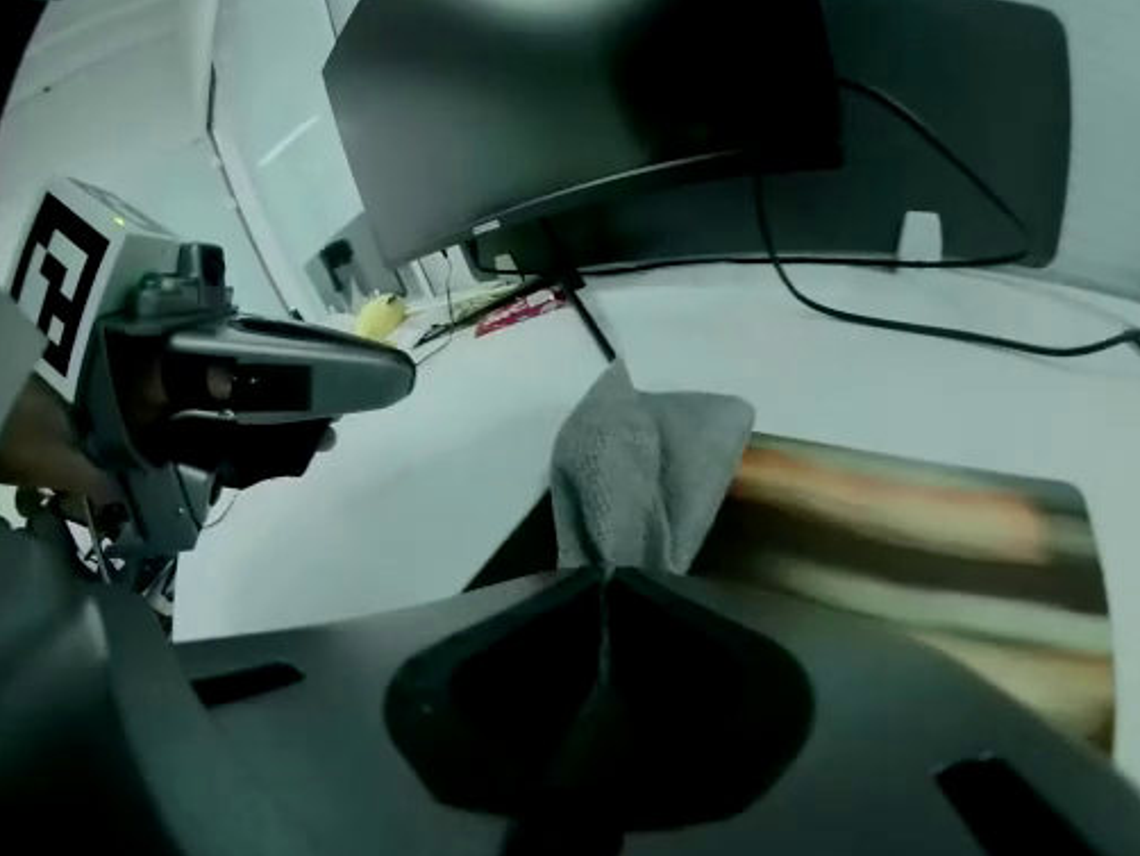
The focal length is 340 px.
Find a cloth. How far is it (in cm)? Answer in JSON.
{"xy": [643, 464], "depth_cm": 14.4}
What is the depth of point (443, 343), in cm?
41.3
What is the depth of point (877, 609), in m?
0.08
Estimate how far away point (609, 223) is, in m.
0.42
